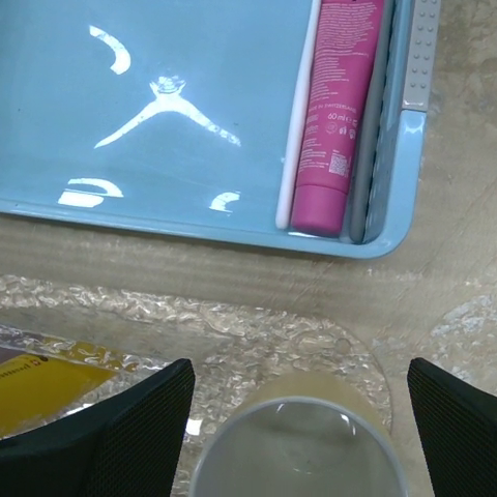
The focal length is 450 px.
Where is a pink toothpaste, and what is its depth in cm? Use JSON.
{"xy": [320, 212], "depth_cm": 24.0}
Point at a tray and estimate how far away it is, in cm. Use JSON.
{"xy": [91, 111], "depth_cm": 28.1}
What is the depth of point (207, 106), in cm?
27.7
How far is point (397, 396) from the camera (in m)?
0.26
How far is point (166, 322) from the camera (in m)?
0.27
